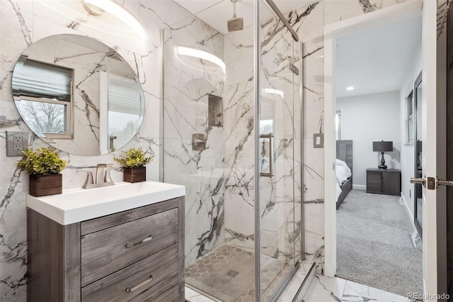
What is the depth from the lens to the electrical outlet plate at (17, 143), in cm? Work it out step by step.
Edges: (17, 131), (17, 156)
True span across the view ≈ 13.0 cm
Span in pixels = 156 - 131 = 25 px
Focal length ≈ 220 px
Distance from the camera = focal length × true span / span in pixels = 220 × 13.0 / 25 = 114.4 cm
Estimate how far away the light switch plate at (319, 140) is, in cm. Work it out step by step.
Edges: (318, 133), (318, 148)
True span across the view ≈ 13.8 cm
Span in pixels = 148 - 133 = 15 px
Distance from the camera = focal length × true span / span in pixels = 220 × 13.8 / 15 = 202.4 cm
